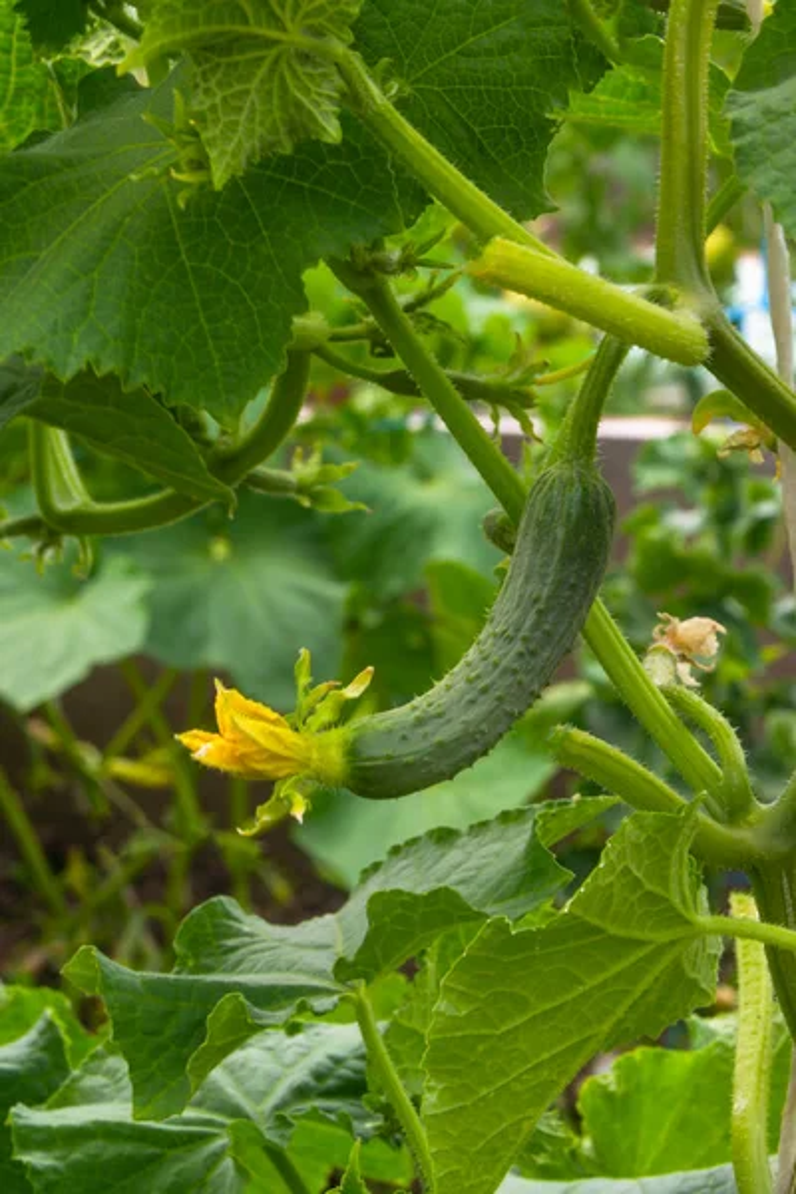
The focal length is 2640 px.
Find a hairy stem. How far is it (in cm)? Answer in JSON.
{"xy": [436, 387], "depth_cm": 70.6}
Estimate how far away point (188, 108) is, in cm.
65.3
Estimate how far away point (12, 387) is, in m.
0.78
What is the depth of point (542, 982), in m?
0.65
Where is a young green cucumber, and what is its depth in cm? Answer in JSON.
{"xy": [500, 643], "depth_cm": 63.6}
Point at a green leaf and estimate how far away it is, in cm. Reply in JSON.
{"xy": [313, 952], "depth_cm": 80.4}
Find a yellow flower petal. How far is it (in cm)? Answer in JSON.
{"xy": [239, 709], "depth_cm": 62.8}
